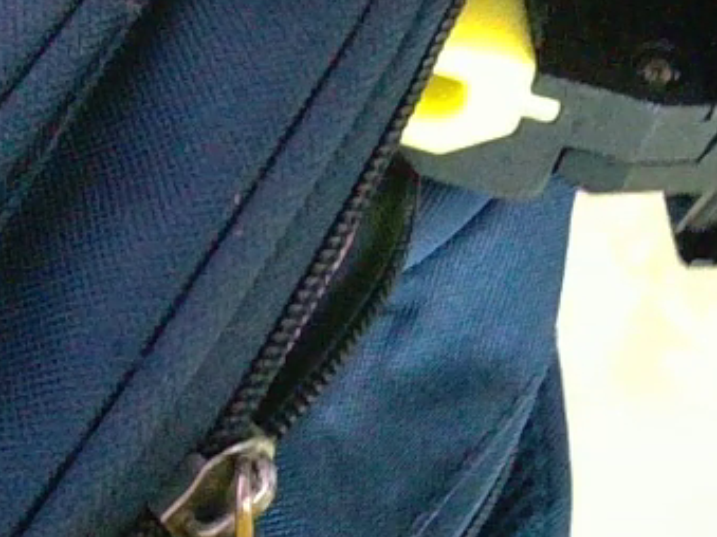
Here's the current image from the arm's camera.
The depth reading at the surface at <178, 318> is three inches.
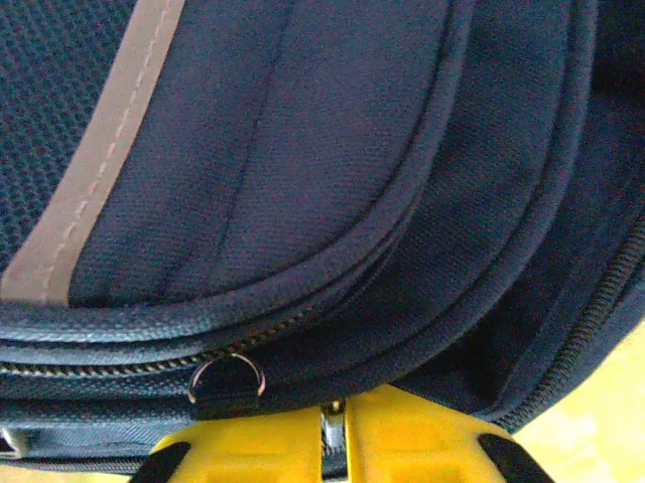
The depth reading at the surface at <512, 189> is three inches.
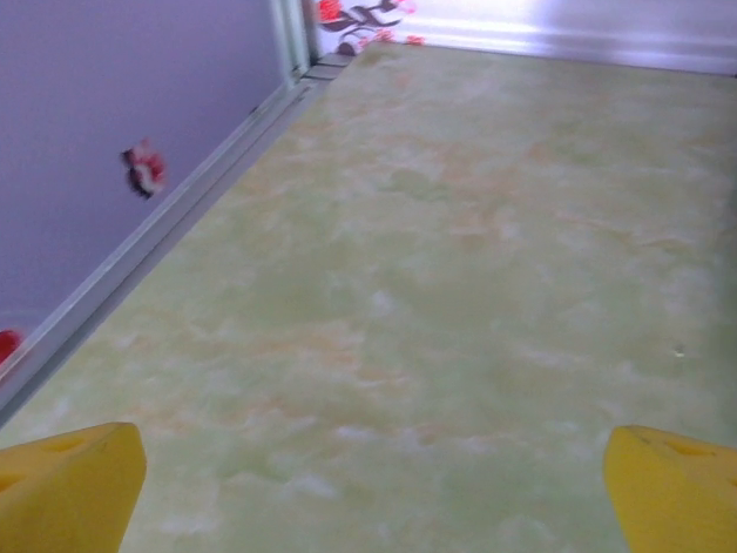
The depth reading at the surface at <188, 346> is nine inches.
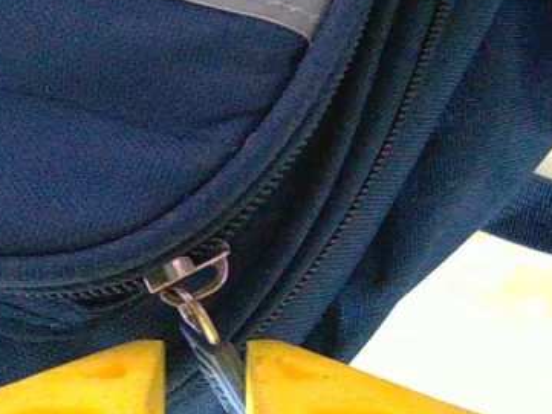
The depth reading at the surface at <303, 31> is three inches.
